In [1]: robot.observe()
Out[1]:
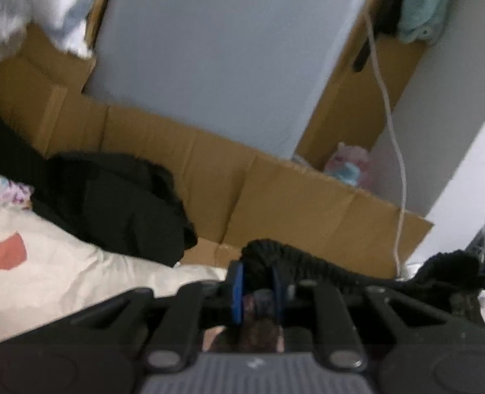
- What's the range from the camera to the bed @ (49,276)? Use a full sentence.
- Looking through the camera, the bed @ (49,276) is about 15.1 inches away.
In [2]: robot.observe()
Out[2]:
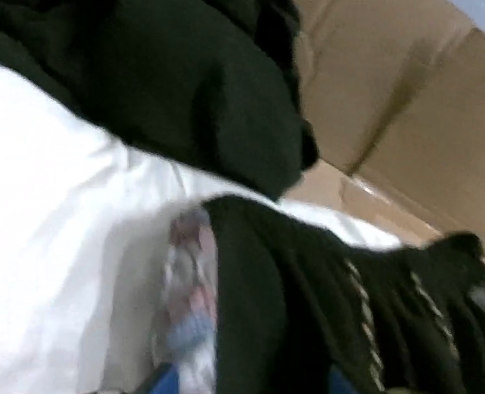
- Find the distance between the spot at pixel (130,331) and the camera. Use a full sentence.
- The scene depth at the spot at pixel (130,331) is 9.1 inches.
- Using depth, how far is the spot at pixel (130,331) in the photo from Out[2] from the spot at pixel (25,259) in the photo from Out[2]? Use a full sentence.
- Measured in 3D, the distance from the spot at pixel (130,331) in the photo from Out[2] to the spot at pixel (25,259) in the photo from Out[2] is 2.8 inches.
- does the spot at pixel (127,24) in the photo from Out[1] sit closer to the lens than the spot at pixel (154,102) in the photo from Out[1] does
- yes
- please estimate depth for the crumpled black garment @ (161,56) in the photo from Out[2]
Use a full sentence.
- The distance between the camera and the crumpled black garment @ (161,56) in the photo from Out[2] comes out to 12.4 inches.
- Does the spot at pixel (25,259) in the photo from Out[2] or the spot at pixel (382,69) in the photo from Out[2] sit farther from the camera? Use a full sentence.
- Measured from the camera, the farther of the spot at pixel (25,259) in the photo from Out[2] and the spot at pixel (382,69) in the photo from Out[2] is the spot at pixel (382,69) in the photo from Out[2].
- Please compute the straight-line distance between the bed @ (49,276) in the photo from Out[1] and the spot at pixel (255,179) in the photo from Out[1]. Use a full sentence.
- Taking depth into account, the bed @ (49,276) in the photo from Out[1] and the spot at pixel (255,179) in the photo from Out[1] are 15.9 inches apart.
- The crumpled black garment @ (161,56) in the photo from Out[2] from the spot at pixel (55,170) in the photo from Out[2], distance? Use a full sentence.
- The estimated distance from the spot at pixel (55,170) in the photo from Out[2] to the crumpled black garment @ (161,56) in the photo from Out[2] is 4.4 inches.
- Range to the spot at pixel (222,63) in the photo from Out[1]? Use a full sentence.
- The distance from the camera to the spot at pixel (222,63) in the photo from Out[1] is 21.0 inches.
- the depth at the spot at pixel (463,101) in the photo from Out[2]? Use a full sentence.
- From where the picture was taken, the spot at pixel (463,101) in the photo from Out[2] is about 16.9 inches away.
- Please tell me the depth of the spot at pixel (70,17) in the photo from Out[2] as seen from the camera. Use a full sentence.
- The camera sees the spot at pixel (70,17) in the photo from Out[2] at a depth of 12.1 inches.
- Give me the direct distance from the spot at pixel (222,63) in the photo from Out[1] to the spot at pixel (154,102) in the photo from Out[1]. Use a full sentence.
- As the crow flies, the spot at pixel (222,63) in the photo from Out[1] to the spot at pixel (154,102) in the photo from Out[1] is 5.9 inches.
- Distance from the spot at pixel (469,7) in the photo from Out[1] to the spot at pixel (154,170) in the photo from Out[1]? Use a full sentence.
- The straight-line distance between the spot at pixel (154,170) in the photo from Out[1] and the spot at pixel (469,7) in the photo from Out[1] is 33.8 inches.
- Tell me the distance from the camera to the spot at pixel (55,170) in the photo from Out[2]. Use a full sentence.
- From where the picture was taken, the spot at pixel (55,170) in the photo from Out[2] is about 10.7 inches away.
